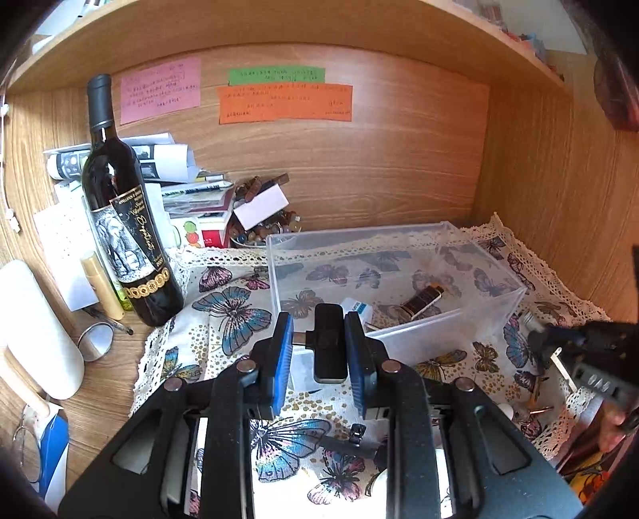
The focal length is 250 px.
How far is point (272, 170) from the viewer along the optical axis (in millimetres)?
371

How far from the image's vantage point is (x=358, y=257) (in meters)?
0.369

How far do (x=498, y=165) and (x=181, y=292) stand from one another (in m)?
0.608

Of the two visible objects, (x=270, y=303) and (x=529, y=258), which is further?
(x=529, y=258)

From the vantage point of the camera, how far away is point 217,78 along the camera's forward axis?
267mm

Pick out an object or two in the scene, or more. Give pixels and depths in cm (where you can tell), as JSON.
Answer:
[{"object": "small mirror", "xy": [95, 339]}, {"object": "clear plastic box", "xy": [471, 319]}, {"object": "wine bottle", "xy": [123, 215], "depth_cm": 17.3}]

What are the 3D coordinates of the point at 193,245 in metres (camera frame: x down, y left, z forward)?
(-0.016, 0.163, 0.284)

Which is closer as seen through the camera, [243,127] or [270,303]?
[270,303]

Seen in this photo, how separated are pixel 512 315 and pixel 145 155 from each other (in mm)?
502

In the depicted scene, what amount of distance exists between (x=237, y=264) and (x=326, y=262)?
126 millimetres

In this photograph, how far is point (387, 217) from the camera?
0.464m

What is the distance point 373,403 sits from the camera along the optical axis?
67mm

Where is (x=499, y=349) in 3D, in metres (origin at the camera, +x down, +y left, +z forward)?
(0.107, -0.210, 0.215)

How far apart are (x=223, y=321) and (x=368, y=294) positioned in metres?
0.176

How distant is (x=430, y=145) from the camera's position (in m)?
0.398

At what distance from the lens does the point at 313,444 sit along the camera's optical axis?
149mm

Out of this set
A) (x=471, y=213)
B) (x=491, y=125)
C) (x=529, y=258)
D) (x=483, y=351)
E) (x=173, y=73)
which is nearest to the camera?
(x=483, y=351)

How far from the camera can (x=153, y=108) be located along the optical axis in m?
0.260
